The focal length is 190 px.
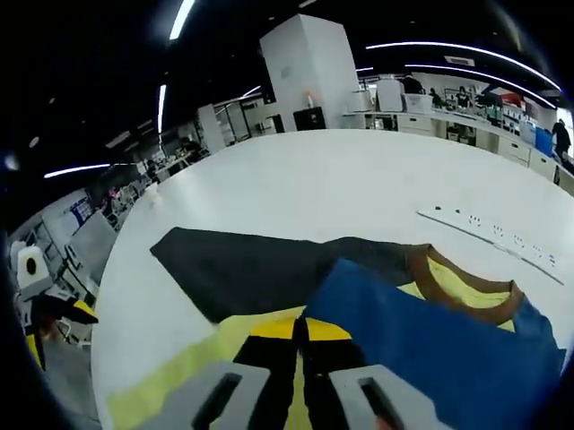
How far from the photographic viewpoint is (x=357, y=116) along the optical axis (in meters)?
2.359

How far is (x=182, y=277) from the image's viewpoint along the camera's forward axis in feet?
0.733

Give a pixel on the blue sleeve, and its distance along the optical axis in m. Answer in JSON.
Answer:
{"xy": [430, 340], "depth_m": 0.097}

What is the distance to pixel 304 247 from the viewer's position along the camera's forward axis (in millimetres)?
220

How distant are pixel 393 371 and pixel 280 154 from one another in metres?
0.692

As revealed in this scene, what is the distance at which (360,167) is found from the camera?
0.396 metres

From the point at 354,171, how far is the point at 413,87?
3998 millimetres

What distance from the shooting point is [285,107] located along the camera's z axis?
98.96 inches

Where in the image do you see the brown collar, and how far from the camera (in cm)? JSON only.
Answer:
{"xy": [448, 278], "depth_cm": 13.1}

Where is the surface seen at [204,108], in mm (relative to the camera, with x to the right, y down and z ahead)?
(-2627, -3462, 4110)

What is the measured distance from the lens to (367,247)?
0.622ft

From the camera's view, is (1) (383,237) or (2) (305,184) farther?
(2) (305,184)

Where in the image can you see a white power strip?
[493,235]

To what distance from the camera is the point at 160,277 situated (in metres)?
0.238

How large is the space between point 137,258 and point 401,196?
1.754ft

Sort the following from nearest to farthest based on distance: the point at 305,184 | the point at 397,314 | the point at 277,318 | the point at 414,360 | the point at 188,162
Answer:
the point at 414,360
the point at 397,314
the point at 277,318
the point at 305,184
the point at 188,162

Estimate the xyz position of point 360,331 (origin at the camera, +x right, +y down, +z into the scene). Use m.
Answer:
(0.048, 0.078, 0.124)

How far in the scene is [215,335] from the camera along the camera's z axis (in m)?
0.138

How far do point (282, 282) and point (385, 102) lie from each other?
2290 millimetres

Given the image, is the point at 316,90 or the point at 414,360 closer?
the point at 414,360
